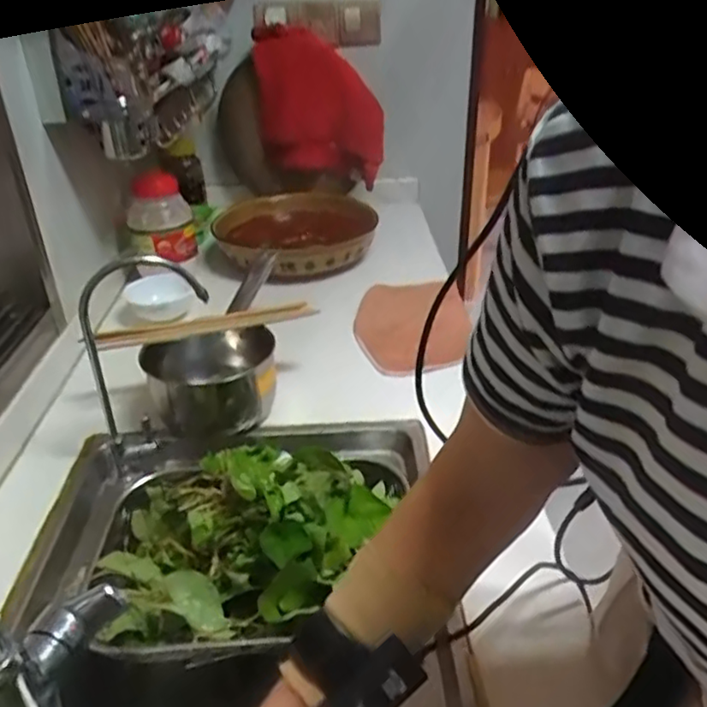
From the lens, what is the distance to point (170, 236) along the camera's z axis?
3.571 ft

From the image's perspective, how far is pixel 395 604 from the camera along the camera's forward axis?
423mm

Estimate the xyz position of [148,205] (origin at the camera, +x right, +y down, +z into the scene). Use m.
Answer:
(-0.336, -0.242, 1.057)

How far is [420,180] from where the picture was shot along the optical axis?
149.5 cm

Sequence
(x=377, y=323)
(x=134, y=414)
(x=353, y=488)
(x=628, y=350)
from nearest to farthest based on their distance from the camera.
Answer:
(x=628, y=350) → (x=353, y=488) → (x=134, y=414) → (x=377, y=323)

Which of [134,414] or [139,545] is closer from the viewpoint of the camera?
[139,545]

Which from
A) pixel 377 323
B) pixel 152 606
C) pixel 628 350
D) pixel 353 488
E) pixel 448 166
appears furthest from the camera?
pixel 448 166

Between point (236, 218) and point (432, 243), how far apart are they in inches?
19.01

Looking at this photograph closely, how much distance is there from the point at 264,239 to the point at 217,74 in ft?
1.351

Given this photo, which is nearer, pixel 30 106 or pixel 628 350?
pixel 628 350

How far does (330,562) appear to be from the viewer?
613 millimetres

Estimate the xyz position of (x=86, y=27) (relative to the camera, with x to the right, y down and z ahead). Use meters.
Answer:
(-0.368, -0.448, 0.885)

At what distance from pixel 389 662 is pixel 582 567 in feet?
0.775

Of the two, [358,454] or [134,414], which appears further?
[134,414]

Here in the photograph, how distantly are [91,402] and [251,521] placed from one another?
1.091ft

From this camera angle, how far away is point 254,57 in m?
1.311

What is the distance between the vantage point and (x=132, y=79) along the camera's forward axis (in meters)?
0.930

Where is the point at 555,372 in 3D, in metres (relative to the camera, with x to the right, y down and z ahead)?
(0.097, 0.009, 0.308)

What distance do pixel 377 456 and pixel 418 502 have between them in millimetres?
342

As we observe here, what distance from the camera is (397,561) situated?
0.427m

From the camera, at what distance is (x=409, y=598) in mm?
423

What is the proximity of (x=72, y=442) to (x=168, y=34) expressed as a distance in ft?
2.118

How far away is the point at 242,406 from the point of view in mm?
773
